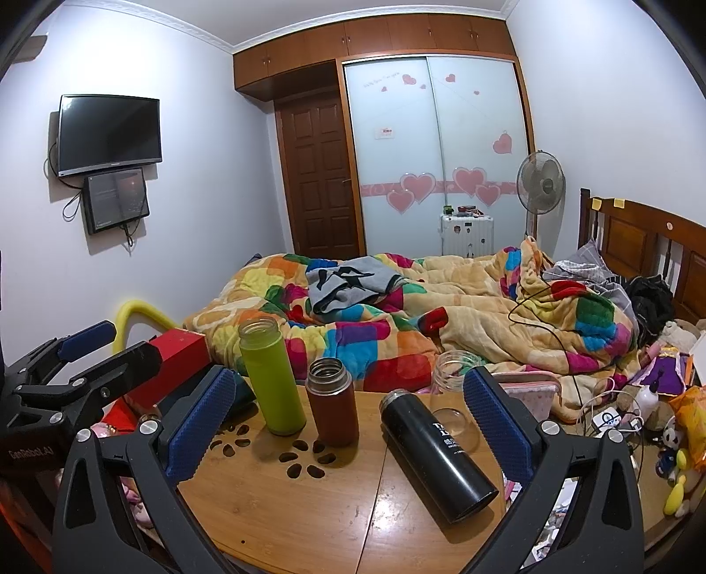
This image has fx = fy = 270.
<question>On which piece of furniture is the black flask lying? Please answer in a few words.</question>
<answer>On the wooden table</answer>
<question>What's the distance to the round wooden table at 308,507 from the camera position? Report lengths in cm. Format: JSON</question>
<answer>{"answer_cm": 25.4}</answer>
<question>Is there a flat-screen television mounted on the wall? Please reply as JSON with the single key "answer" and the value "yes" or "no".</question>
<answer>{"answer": "yes"}</answer>
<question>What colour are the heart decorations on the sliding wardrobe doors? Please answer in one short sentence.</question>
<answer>The heart decorations are pink.</answer>
